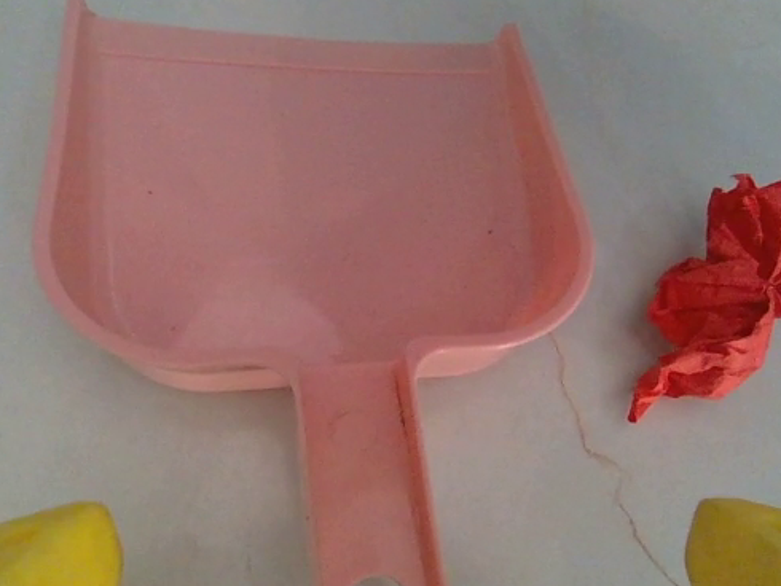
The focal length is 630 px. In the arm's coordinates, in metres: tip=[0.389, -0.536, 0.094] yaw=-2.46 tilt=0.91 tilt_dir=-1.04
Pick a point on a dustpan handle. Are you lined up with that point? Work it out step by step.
Dustpan handle: at (365, 475)
Going straight down, the gripper lands at: (371, 549)
Offset right in the image ≈ -0.001 m
Offset up in the image ≈ 0.014 m
Image right, in the arm's axes = (cos(yaw), sin(yaw)) = (cos(-2.46), sin(-2.46)) = (-0.777, -0.630)
Image up, in the arm's axes = (-sin(yaw), cos(yaw)) = (0.630, -0.777)
Move = offset right · image right + offset up · image up = -0.001 · (-0.777, -0.630) + 0.014 · (0.630, -0.777) = (0.010, -0.010) m
Target = tip + move = (0.389, -0.536) + (0.010, -0.010) = (0.399, -0.546) m
Distance to move = √(0.010² + (-0.010)²) = 0.014 m
Lined up (within 0.02 m)? 0.014 < 0.02, so yes
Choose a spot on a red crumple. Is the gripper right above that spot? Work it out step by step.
Red crumple: at (719, 301)
Going straight down, the gripper lands at: (371, 549)
Offset right in the image ≈ 0.099 m
Offset up in the image ≈ 0.065 m
Image right, in the arm's axes = (cos(yaw), sin(yaw)) = (cos(-2.46), sin(-2.46)) = (-0.777, -0.630)
Image up, in the arm's axes = (-sin(yaw), cos(yaw)) = (0.630, -0.777)
Move = offset right · image right + offset up · image up = 0.099 · (-0.777, -0.630) + 0.065 · (0.630, -0.777) = (-0.036, -0.113) m
Target = tip + move = (0.389, -0.536) + (-0.036, -0.113) = (0.353, -0.649) m
Distance to move = √((-0.036)² + (-0.113)²) = 0.119 m
Lined up (within 0.02 m)? 0.119 ≥ 0.02, so no
